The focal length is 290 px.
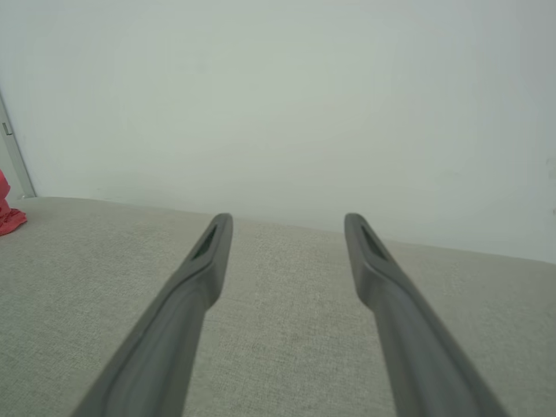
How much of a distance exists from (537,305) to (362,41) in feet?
1.581

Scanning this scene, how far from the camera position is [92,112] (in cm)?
71.4

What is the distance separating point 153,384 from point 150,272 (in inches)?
12.44

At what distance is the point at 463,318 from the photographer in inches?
11.05

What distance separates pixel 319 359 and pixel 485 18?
580mm

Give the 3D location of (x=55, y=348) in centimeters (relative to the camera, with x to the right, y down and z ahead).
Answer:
(-19.7, 12.4, 24.6)

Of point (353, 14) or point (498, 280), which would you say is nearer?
point (498, 280)

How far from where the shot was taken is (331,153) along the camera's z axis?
59.0cm

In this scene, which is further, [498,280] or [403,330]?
[498,280]

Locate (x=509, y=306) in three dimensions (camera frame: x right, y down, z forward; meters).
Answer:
(0.257, 0.109, 0.300)

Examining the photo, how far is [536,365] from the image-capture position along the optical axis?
0.758ft

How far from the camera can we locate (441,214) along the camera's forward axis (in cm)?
57.5

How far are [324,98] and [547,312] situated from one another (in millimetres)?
471

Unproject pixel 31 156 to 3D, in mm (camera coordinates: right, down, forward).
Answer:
(-738, -155, 834)

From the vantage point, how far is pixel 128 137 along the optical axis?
712 mm

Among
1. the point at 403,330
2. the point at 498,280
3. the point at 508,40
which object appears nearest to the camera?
the point at 403,330

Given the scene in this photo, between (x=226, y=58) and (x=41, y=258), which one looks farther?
(x=226, y=58)

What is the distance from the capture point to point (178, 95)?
63.4 centimetres

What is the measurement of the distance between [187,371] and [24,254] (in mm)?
445

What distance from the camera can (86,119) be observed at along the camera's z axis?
0.727 metres

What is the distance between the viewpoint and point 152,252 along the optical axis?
0.380m

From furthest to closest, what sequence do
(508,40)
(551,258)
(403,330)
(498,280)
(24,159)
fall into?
(24,159) > (551,258) > (508,40) > (498,280) > (403,330)

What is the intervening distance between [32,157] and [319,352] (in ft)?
3.321
